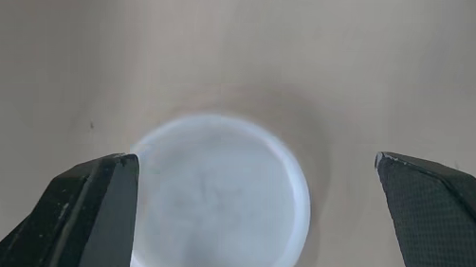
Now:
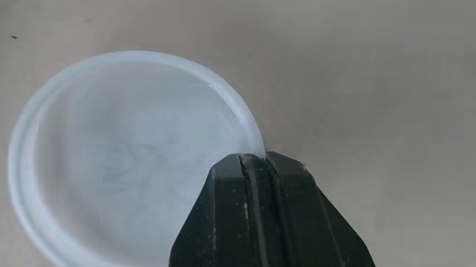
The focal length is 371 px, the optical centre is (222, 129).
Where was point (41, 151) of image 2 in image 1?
hidden
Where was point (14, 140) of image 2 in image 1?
hidden
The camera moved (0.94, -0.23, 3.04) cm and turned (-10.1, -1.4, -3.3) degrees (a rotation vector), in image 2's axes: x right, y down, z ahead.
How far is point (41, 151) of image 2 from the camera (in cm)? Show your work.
Match in image 1: hidden, so can't triangulate
Estimated depth ≈ 9.9 cm
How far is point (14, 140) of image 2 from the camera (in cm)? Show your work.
Match in image 1: hidden, so can't triangulate
Estimated depth ≈ 10.0 cm
